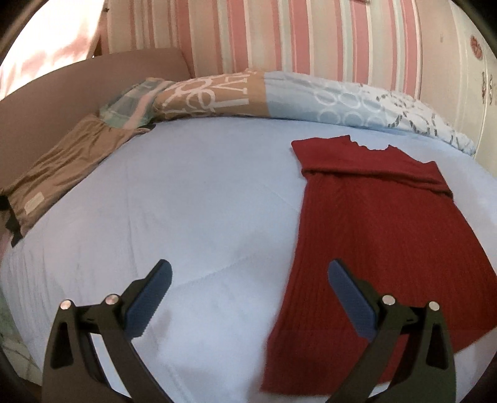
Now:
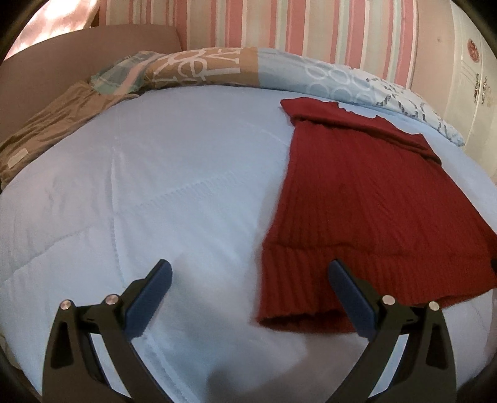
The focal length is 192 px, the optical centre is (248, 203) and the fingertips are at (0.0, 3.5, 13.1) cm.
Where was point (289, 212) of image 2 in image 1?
[298, 296]
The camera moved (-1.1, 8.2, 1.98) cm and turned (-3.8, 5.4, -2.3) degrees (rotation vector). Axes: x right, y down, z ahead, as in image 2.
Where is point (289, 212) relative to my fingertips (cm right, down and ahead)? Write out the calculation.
Match in image 1: (298, 296)
Lens distortion: too large to triangulate
Depth by eye ≈ 15.2 cm
Right of the camera = (x − centre x) × depth ÷ focal length = (289 − 248) × 15.2 ÷ 192 = 3.2 cm
Down from the camera = (y − centre y) × depth ÷ focal length = (212 − 203) × 15.2 ÷ 192 = 0.7 cm
Offset = (right, down, depth) − fingertips = (3.2, 0.7, 15.2) − (0.0, 3.5, 13.1) = (3.2, -2.8, 2.1) cm
Between the fingers? no
